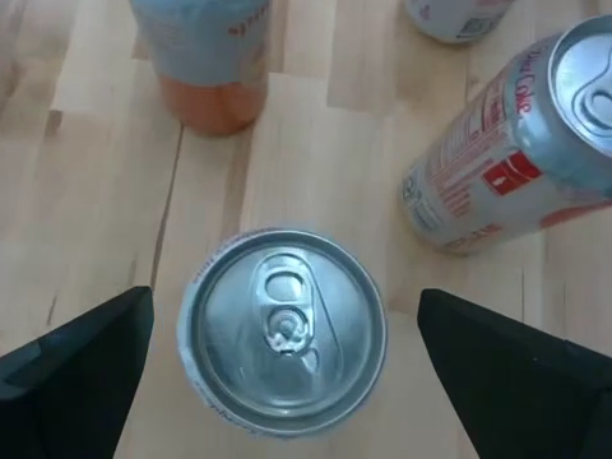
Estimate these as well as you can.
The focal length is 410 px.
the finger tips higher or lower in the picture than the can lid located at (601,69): lower
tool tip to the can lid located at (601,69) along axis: 4.4 cm
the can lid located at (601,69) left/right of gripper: right
